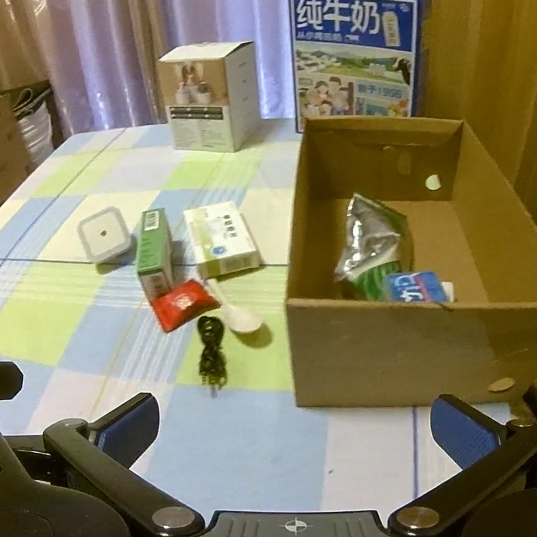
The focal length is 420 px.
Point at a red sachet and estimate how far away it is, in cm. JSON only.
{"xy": [189, 300], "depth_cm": 44.2}
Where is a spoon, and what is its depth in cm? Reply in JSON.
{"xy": [239, 320], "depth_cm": 42.8}
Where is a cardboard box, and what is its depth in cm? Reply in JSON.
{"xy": [208, 81], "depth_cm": 62.2}
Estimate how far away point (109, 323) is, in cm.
44.7
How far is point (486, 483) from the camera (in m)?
0.064
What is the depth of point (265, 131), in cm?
77.5
